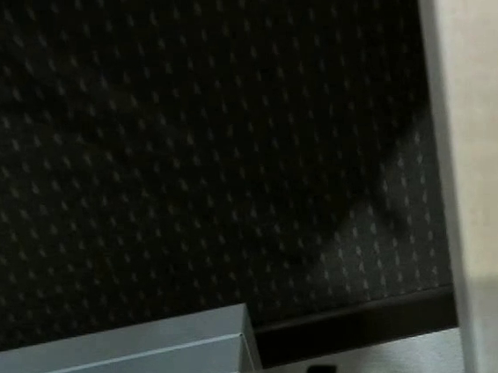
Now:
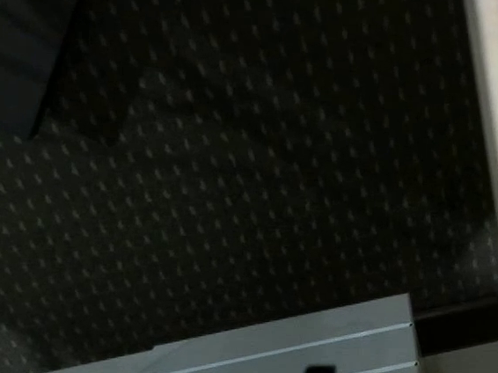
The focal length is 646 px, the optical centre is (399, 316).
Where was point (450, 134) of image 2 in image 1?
[296, 145]
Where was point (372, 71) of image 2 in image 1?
[213, 79]
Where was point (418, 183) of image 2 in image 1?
[266, 193]
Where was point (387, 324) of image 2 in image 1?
[218, 334]
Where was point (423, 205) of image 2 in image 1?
[272, 215]
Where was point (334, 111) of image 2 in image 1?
[175, 117]
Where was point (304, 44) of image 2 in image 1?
[141, 48]
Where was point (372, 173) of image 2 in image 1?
[218, 182]
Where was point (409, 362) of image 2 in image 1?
out of view
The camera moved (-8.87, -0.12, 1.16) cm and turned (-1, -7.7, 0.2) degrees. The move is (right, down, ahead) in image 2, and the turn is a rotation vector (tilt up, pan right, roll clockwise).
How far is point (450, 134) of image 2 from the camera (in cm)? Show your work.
In image 1: (296, 145)
Lens distortion: small
With the camera's turn undone = (296, 145) rotated by (1, 7.7, -0.2) degrees = (383, 135)
Shift in x = 383 - 450 = -67 px
Pixels from centre = 383 - 399 = -16 px
Depth = (focal length · move right - pixels from centre · move ahead) / shift = (646 · (-8.87) - (-16) · 1.16) / (-67) = (-5730.02 - (-18.56)) / (-67) = -5711.46 / (-67) = 85.2 cm
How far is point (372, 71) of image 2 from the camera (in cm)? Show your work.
In image 1: (213, 79)
Lens distortion: small
With the camera's turn undone = (213, 79) rotated by (1, 7.7, -0.2) degrees = (302, 74)
Shift in x = 302 - 372 = -70 px
Pixels from centre = 302 - 399 = -97 px
Depth = (focal length · move right - pixels from centre · move ahead) / shift = (646 · (-8.87) - (-97) · 1.16) / (-70) = (-5730.02 - (-112.52)) / (-70) = -5617.5 / (-70) = 80.2 cm
